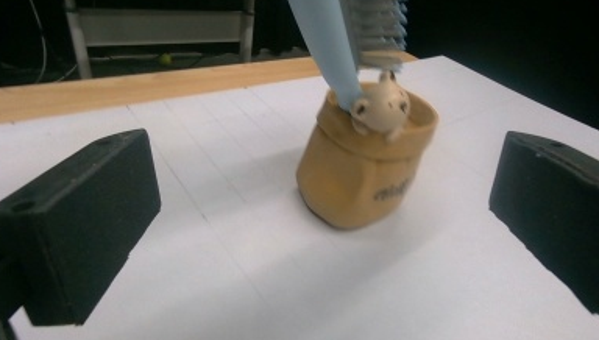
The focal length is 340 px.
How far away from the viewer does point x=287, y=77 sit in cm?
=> 43.3
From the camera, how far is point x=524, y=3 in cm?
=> 105.4
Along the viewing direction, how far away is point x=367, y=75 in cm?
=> 46.1
